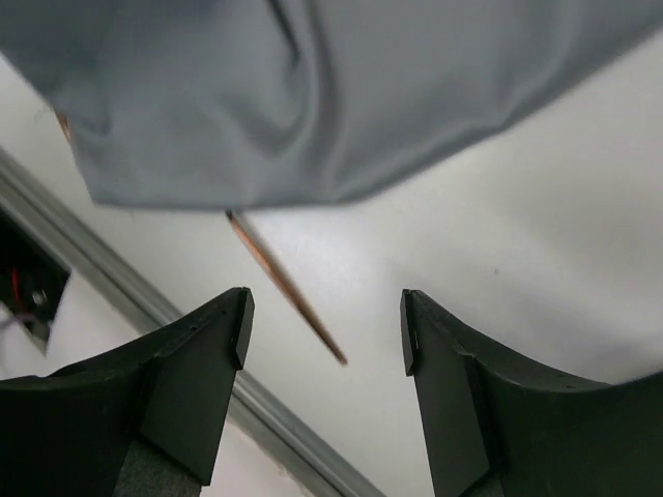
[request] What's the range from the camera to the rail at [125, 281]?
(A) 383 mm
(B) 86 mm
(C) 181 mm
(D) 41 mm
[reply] A
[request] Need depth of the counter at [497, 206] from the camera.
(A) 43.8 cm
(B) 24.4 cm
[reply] B
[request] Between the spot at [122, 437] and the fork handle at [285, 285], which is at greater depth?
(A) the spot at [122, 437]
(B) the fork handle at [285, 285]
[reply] B
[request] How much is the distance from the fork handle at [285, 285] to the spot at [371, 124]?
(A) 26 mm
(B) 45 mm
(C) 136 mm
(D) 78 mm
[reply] C
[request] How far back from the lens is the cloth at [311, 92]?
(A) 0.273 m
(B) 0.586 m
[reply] A
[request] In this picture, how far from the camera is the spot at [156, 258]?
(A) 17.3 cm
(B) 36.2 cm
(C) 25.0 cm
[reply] B
